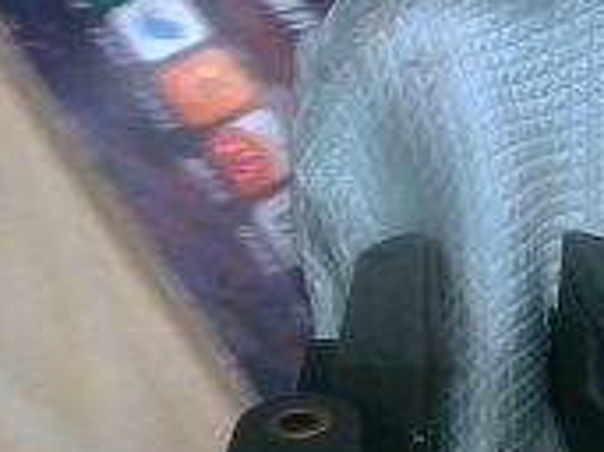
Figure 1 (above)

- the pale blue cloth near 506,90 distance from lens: 9.7 centimeters
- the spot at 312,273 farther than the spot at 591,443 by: 3.6 centimeters
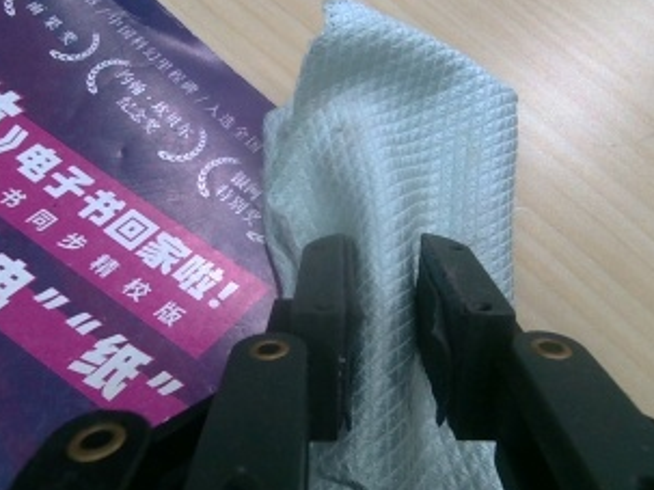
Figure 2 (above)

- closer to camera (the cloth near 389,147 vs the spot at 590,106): the cloth near 389,147
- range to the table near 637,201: 15.1 centimeters
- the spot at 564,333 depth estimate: 12.7 centimeters
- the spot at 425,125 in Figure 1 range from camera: 9.5 centimeters
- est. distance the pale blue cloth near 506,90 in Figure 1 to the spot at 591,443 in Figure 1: 4.6 centimeters
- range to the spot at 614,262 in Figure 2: 13.9 centimeters
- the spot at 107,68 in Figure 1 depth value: 13.4 centimeters
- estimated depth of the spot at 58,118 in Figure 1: 13.8 centimeters
